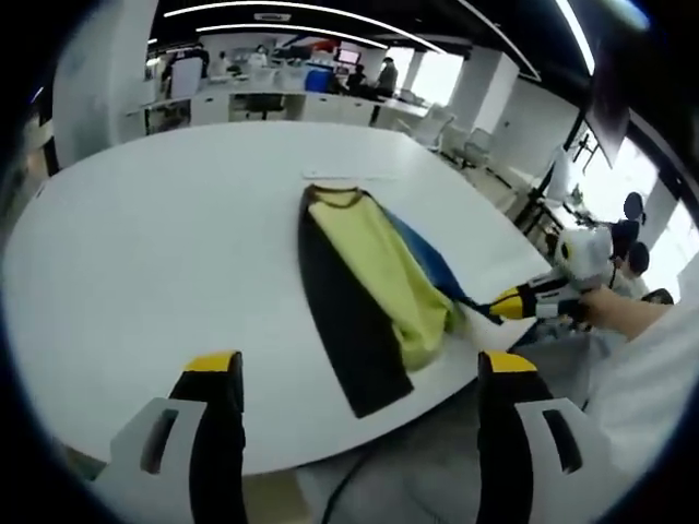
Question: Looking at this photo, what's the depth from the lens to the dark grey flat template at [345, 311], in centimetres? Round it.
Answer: Roughly 33 cm.

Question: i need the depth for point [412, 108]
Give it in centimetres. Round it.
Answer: Around 304 cm.

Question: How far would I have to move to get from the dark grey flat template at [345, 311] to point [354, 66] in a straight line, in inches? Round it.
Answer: 221 in

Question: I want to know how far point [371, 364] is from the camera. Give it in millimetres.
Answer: It's about 284 mm away.

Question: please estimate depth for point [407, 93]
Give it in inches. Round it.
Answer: The depth is 155 in.

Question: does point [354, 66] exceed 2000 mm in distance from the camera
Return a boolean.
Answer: true

